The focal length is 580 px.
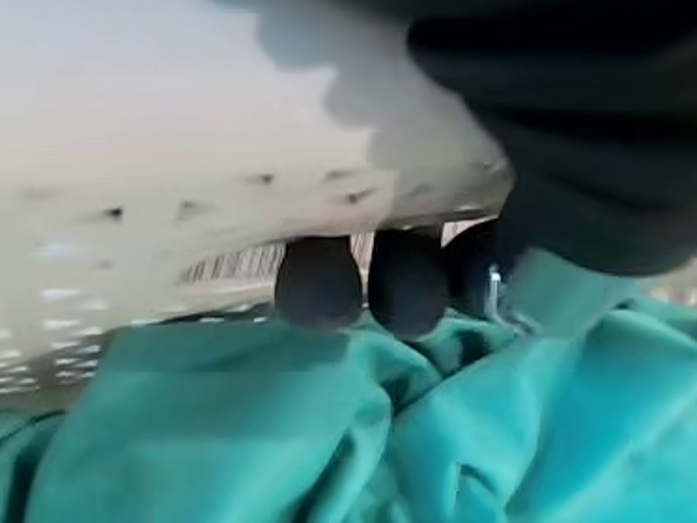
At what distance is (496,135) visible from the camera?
0.075 metres

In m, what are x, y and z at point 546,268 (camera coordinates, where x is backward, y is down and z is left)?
(-0.098, 0.001, -0.032)

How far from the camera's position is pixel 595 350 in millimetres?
172

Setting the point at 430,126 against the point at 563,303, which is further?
the point at 563,303

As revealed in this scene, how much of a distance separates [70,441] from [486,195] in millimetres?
111

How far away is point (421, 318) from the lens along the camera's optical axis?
121 mm

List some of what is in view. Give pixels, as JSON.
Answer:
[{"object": "teal cloth", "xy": [333, 505]}]

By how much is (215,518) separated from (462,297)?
0.072 meters

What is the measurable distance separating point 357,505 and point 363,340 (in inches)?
1.59

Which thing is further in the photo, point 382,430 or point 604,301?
point 382,430

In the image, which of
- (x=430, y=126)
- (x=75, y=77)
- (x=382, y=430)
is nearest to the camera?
(x=75, y=77)

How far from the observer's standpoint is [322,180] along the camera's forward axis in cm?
7.4

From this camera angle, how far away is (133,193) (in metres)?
0.061

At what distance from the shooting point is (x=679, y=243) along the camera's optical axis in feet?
0.272

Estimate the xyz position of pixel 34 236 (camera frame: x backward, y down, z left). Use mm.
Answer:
(-66, -3, 37)

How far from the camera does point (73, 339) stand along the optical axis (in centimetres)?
13.2

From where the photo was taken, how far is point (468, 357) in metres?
0.173

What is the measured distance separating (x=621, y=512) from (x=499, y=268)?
9.4cm
